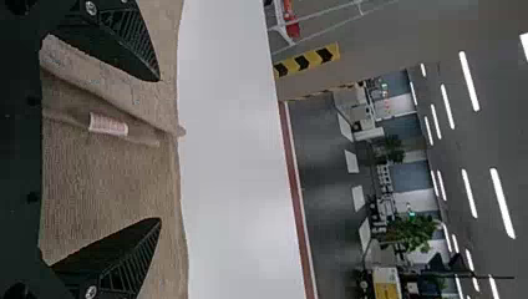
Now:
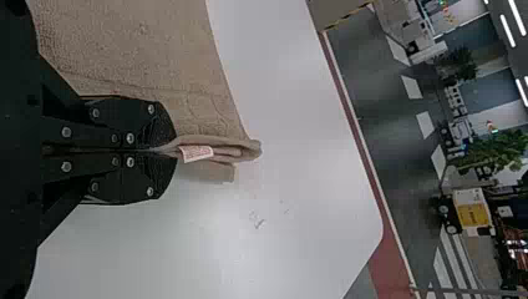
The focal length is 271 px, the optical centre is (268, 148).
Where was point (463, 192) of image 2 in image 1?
[382, 270]
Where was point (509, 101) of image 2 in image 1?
[425, 188]
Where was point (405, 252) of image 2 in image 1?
out of view
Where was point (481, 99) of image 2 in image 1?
[404, 181]
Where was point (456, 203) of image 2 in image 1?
[374, 280]
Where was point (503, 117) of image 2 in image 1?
[419, 201]
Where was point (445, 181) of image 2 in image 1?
[368, 254]
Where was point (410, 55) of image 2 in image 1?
[354, 132]
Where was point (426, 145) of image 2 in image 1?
[356, 217]
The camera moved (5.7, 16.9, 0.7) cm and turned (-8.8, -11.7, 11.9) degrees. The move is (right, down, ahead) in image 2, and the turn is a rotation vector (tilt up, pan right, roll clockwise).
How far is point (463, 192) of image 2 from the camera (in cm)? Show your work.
Match in image 1: (382, 270)
Lens distortion: small
With the camera's turn undone = (382, 270) rotated by (8.8, 11.7, -11.9) degrees = (467, 201)
Disparity in y = 201 − 192 = 9 px, too small to triangulate
Depth by eye ≈ 460.2 cm
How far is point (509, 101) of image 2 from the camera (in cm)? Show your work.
Match in image 1: (425, 188)
Lens distortion: small
With the camera's turn undone = (425, 188) rotated by (8.8, 11.7, -11.9) degrees = (511, 105)
Disparity in y = 105 − 101 = 4 px, too small to triangulate
Depth by eye ≈ 1081.4 cm
